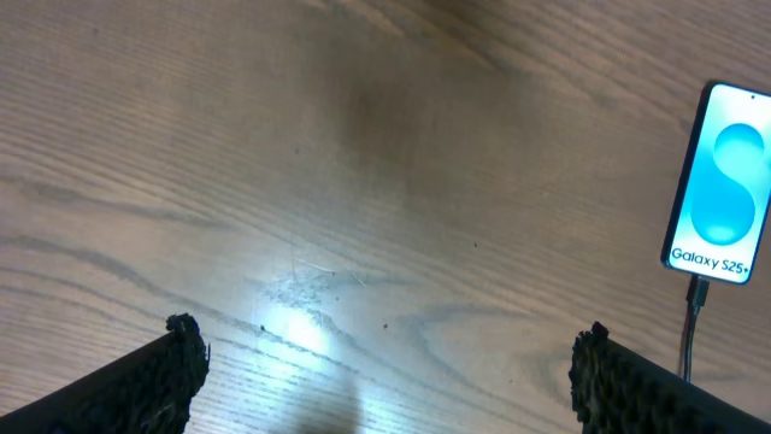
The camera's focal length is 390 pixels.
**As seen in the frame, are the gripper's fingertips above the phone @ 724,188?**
No.

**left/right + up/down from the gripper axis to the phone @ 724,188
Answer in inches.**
Move the gripper 11.1 inches right and 1.9 inches down.

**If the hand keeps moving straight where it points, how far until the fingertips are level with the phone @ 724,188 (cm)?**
Approx. 23.1 centimetres.

